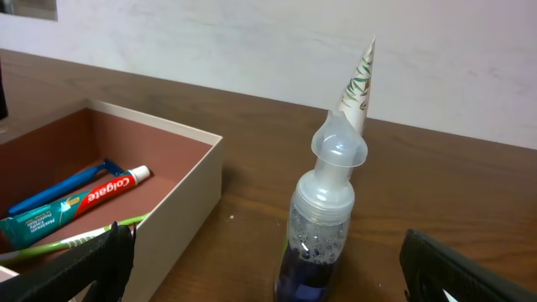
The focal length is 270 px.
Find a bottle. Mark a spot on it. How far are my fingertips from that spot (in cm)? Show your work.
Where the fingertips would meet: at (265, 249), depth ≈ 9.5 cm
Bottle: at (323, 196), depth ≈ 16.9 cm
Ahead = object depth − fingertip depth = 16.9 − 9.5 = 7.4 cm
Right of the fingertips ≈ 3.6 cm
Down from the fingertips ≈ -0.6 cm
Distance = √(ahead² + right² + down²) = √(7.4² + 3.6² + (-0.6)²) = 8.3 cm
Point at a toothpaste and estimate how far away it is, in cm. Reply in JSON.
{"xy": [30, 226], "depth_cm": 26.4}
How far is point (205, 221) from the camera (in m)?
0.314
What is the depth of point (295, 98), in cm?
60.0
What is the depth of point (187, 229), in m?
0.270
